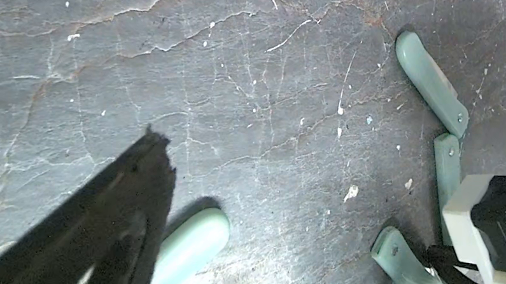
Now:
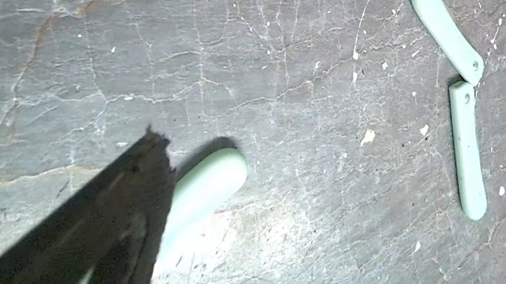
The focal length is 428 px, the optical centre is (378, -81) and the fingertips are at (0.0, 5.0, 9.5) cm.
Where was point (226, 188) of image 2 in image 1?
[208, 248]
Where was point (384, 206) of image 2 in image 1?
[367, 264]
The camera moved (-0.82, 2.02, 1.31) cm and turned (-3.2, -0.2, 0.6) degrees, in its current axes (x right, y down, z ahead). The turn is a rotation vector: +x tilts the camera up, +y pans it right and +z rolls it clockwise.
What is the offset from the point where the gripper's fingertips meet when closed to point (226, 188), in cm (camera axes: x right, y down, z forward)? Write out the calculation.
In image 1: (208, 248)
Lens distortion: small, but non-square pixels can throw off triangulation
Estimated depth ~ 21.4 cm
Right of the camera ~ -7.7 cm
Down from the camera ~ 12.6 cm
From the fingertips = (right, down, depth) - fingertips = (-7.7, 12.6, 21.4) - (0.0, 5.0, 9.5) = (-7.7, 7.6, 11.9) cm
Would the fingertips close on that exact spot? no
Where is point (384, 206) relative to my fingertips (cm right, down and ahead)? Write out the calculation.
In image 1: (367, 264)
Lens distortion: small, but non-square pixels can throw off triangulation
Estimated depth ~ 28.0 cm
Right of the camera ~ 0.4 cm
Down from the camera ~ 17.7 cm
From the fingertips = (right, down, depth) - fingertips = (0.4, 17.7, 28.0) - (0.0, 5.0, 9.5) = (0.4, 12.7, 18.5) cm
Would the fingertips close on that exact spot? no
